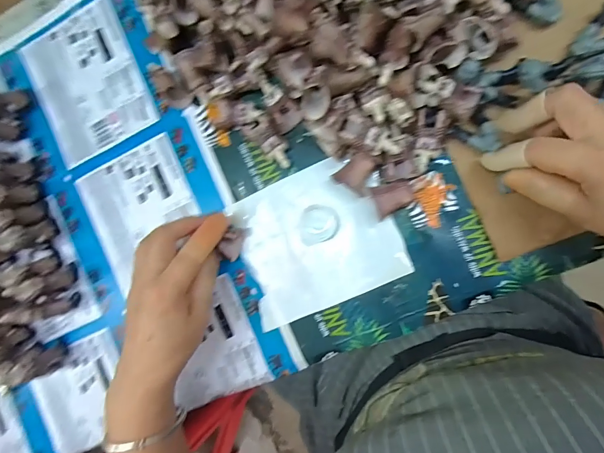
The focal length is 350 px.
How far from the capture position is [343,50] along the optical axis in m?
0.256

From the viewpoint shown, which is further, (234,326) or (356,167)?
(234,326)

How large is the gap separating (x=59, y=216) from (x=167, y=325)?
0.648 feet

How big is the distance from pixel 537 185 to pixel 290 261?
206mm

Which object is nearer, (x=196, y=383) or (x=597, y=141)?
(x=597, y=141)

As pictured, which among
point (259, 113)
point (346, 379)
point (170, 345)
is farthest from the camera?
point (346, 379)

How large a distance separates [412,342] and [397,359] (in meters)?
0.023

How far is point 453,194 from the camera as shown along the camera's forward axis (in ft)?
0.947

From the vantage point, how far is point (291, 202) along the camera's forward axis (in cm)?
31.5

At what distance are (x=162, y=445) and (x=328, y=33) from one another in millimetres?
340

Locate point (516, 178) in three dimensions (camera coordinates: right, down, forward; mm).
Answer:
(162, -36, 250)

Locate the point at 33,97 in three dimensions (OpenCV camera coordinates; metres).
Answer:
(-0.268, -0.129, 0.380)

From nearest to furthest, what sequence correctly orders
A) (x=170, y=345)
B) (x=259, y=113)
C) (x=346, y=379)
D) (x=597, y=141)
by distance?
(x=597, y=141)
(x=170, y=345)
(x=259, y=113)
(x=346, y=379)

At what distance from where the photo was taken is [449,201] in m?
0.290

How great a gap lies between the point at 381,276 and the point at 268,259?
0.340ft

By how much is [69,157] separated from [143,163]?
0.080 metres

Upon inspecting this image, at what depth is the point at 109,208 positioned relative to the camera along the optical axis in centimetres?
36.5

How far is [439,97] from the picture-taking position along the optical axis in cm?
26.3

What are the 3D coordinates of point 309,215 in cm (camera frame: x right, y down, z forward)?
(0.8, -0.9, 30.8)

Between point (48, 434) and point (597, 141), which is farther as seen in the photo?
point (48, 434)

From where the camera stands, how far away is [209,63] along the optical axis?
31.4 cm

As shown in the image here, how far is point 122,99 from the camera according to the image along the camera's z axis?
0.357m

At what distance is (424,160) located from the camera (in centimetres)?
28.3
